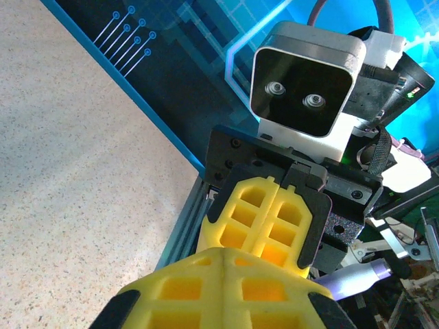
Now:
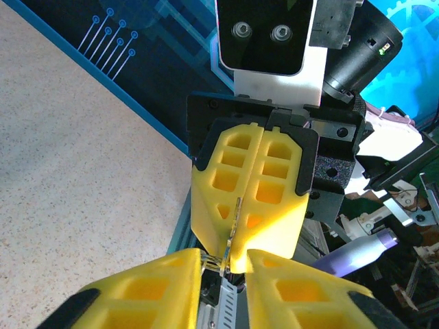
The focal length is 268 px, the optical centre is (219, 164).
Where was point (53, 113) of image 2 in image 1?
[62, 102]
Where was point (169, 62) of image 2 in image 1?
[183, 66]
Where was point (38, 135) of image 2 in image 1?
[44, 123]
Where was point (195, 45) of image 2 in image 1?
[211, 53]
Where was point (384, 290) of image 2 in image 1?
[365, 319]
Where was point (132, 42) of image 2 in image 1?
[149, 41]
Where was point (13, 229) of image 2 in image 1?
[6, 217]
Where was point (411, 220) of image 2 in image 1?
[406, 253]
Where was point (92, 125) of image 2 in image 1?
[99, 119]
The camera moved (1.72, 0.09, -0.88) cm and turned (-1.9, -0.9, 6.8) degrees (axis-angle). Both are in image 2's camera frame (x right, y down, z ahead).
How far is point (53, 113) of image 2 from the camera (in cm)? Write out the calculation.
Match in image 1: (62, 102)
Lens distortion: small
Corrected for the turn = (62, 102) rotated by (1.9, 0.9, -6.8) degrees = (60, 112)
Disparity in x = 60 - 53 = 7 px, too small to triangulate
Estimated depth ≈ 48.6 cm
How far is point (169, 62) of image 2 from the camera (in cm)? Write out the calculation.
Match in image 1: (183, 66)
Lens distortion: small
Corrected for the turn = (183, 66) rotated by (1.9, 0.9, -6.8) degrees = (175, 61)
Disparity in x = 175 - 169 = 6 px, too small to triangulate
Estimated depth ≈ 68.1 cm
